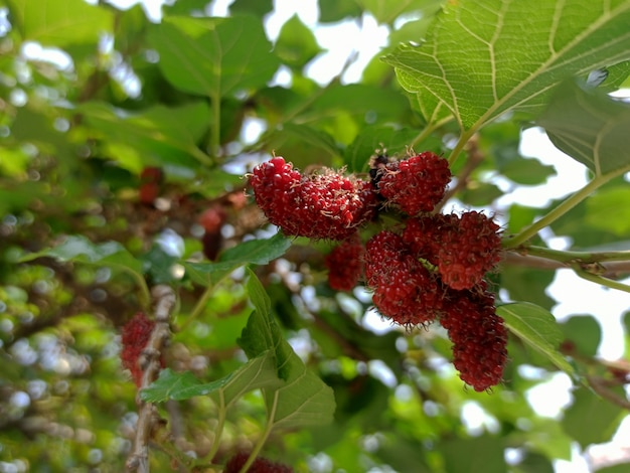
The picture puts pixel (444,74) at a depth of seventeen centimetres.
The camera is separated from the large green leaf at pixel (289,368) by nineteen centimetres.
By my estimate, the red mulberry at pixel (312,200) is eighteen centimetres from the camera.
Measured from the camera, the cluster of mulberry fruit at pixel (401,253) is seventeen centimetres away.
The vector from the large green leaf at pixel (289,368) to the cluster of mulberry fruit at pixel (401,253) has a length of four centimetres.
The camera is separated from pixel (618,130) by sixteen centimetres.
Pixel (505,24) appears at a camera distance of sixteen centimetres.
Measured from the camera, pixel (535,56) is sixteen centimetres away.
